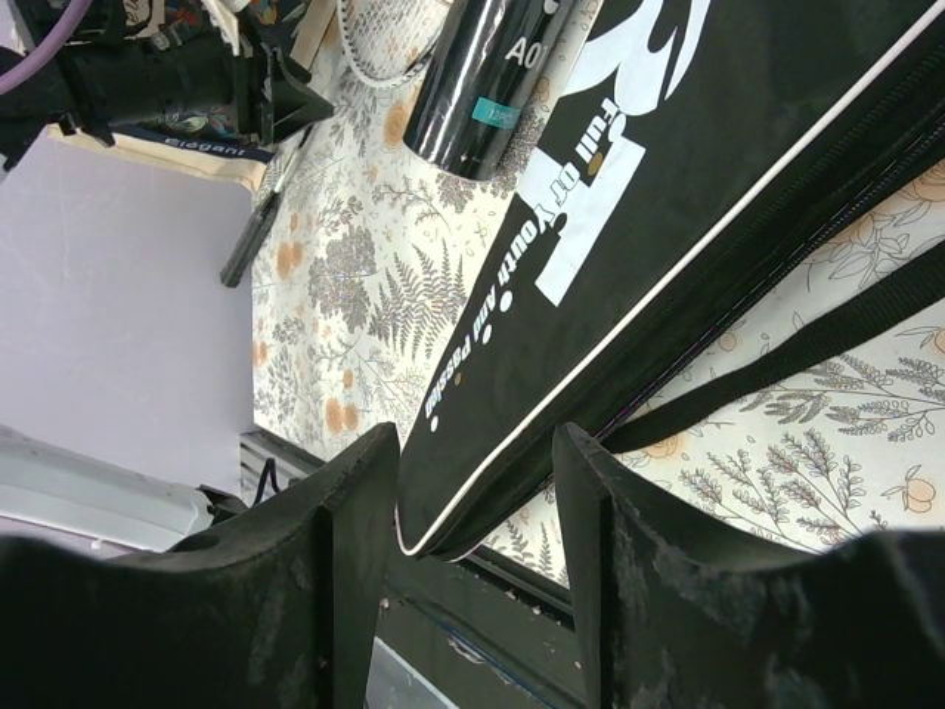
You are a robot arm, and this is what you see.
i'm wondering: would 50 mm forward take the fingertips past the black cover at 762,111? no
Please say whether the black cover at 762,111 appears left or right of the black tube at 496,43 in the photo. right
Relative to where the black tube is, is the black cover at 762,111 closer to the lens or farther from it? closer
